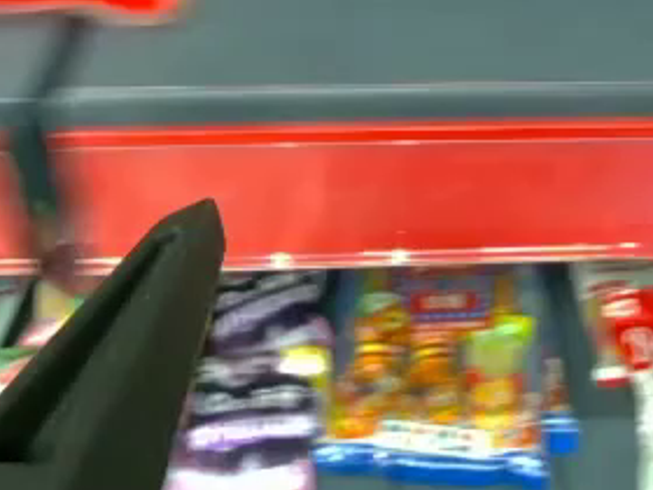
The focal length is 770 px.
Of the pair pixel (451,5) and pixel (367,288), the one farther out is pixel (367,288).
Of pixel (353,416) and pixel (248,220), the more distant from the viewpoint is pixel (353,416).
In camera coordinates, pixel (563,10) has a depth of 21.8 centimeters.
